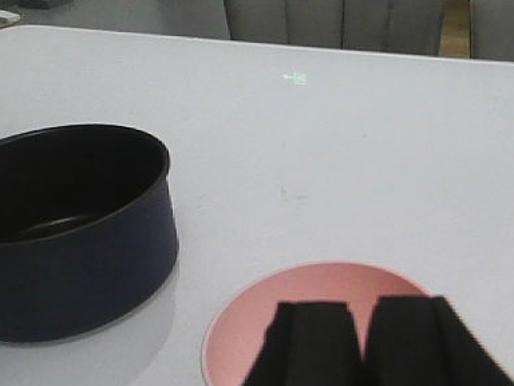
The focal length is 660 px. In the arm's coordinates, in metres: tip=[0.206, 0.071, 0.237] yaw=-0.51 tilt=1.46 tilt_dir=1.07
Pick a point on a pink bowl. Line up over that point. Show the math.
Pink bowl: at (233, 341)
Where the gripper would land: (364, 349)
Error right in the image ≈ -0.082 m
Error up in the image ≈ 0.197 m
Image right, in the arm's axes = (cos(yaw), sin(yaw)) = (cos(-0.51), sin(-0.51)) = (0.873, -0.488)
Image up, in the arm's axes = (-sin(yaw), cos(yaw)) = (0.488, 0.873)
Move = error right × image right + error up × image up = -0.082 × (0.873, -0.488) + 0.197 × (0.488, 0.873) = (0.025, 0.212) m
Target = tip + move = (0.206, 0.071) + (0.025, 0.212) = (0.231, 0.283) m
Length of the move = √(0.025² + 0.212²) = 0.213 m
Lined up already (within 0.02 m)? 0.213 ≥ 0.02, so no
